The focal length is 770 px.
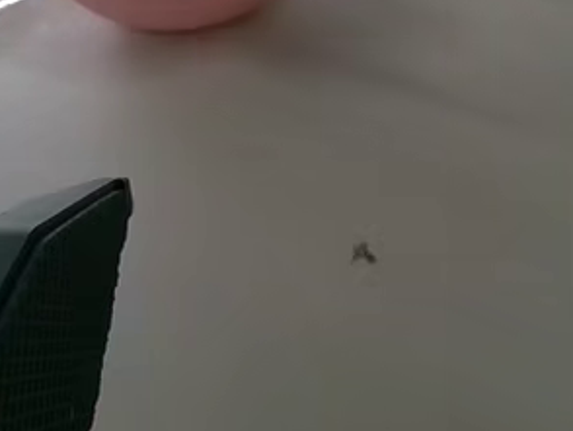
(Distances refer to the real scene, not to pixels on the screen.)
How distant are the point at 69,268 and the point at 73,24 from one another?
27.4 cm

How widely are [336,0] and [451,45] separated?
5.6 centimetres

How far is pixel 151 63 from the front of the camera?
30.6 cm

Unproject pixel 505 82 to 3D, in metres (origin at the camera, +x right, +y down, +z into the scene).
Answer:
(0.081, -0.049, 0.278)

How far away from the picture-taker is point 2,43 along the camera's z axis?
32.6cm

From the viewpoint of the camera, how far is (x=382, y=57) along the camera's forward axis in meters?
0.292

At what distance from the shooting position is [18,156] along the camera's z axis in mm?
275

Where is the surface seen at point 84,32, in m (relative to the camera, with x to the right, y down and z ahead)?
(-0.086, -0.079, 0.327)

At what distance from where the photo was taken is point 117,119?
28.4 centimetres

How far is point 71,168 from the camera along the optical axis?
0.268 m

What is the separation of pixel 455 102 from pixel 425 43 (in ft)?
0.118

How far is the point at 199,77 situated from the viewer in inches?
11.65

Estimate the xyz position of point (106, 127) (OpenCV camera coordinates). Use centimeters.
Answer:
(-6.5, -3.2, 28.1)

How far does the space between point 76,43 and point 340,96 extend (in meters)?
0.118

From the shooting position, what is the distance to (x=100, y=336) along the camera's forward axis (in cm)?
8.8

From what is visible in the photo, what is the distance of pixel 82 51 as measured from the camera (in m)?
0.316
